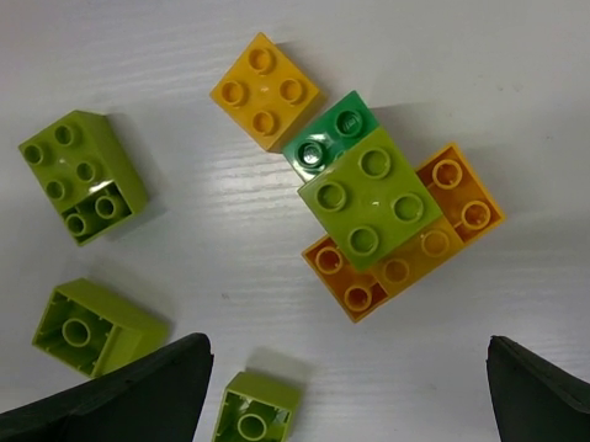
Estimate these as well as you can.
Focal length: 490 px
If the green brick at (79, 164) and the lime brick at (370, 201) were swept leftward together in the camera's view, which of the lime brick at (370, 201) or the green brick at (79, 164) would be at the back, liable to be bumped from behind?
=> the lime brick
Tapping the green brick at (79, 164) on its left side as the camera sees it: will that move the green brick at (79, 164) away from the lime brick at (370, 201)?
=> no
